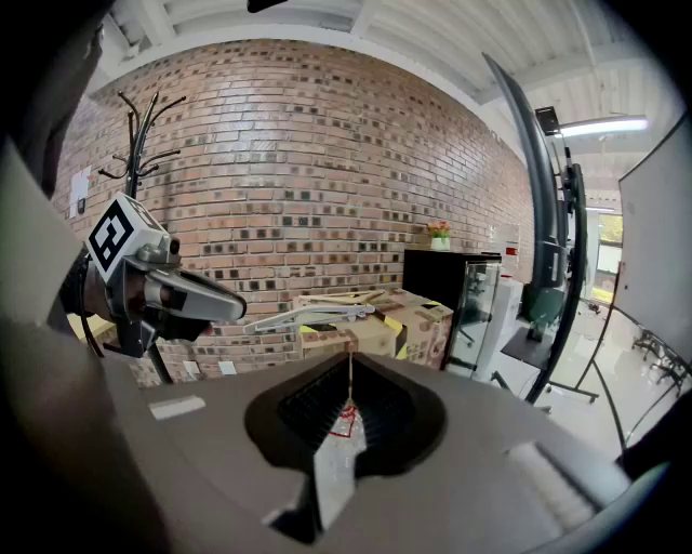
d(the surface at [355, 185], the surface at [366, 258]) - 37.6 centimetres
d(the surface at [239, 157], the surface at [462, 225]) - 144.4 centimetres
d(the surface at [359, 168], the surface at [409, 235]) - 46.5 centimetres
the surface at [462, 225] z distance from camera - 106.8 centimetres
